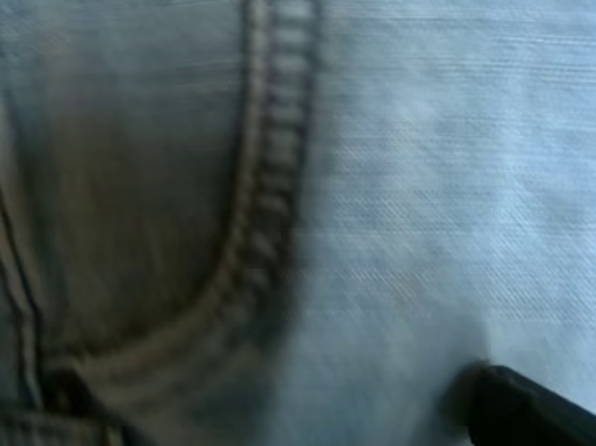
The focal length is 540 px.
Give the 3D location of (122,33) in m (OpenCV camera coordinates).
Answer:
(-0.030, -0.032, 0.085)

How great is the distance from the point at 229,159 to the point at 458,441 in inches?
2.76

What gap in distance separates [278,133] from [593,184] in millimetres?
60

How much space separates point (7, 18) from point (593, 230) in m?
0.112

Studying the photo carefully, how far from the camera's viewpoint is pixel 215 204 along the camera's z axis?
0.093 metres

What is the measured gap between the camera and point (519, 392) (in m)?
0.087

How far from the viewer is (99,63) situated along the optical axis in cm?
8.6

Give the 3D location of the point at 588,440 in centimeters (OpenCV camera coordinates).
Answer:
(3.6, 2.7, 7.3)

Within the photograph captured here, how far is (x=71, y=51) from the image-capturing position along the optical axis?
85mm

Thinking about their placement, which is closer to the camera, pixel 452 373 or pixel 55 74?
pixel 55 74

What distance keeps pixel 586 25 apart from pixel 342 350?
0.072m

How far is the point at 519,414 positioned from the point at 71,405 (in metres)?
0.076

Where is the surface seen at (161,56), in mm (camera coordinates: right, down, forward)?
(-23, -28, 87)

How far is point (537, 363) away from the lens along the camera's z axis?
0.363 ft

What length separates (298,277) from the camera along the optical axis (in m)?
0.098

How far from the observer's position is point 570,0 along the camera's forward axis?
0.096 meters

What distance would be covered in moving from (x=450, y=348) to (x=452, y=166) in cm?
3.4

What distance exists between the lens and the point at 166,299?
0.096 metres

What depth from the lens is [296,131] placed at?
3.67 inches
